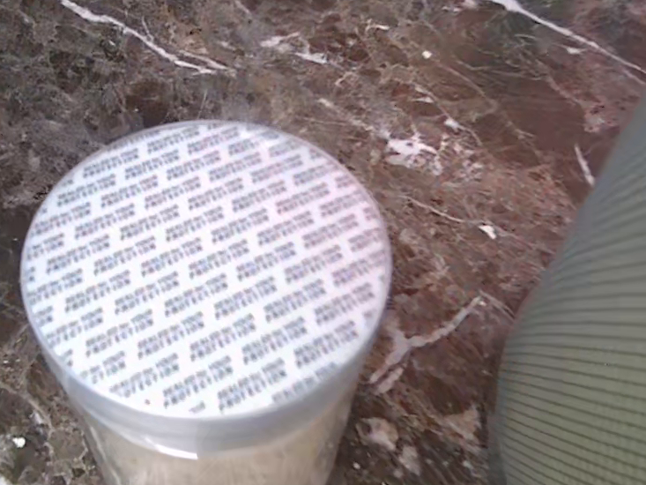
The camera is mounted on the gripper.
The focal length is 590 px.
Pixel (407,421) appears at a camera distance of 0.247 metres.
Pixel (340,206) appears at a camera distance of 0.145 metres.
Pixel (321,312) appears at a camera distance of 0.125 metres.
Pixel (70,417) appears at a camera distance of 0.227 metres.
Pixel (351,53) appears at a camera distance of 0.394 metres.
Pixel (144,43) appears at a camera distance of 0.378 metres.
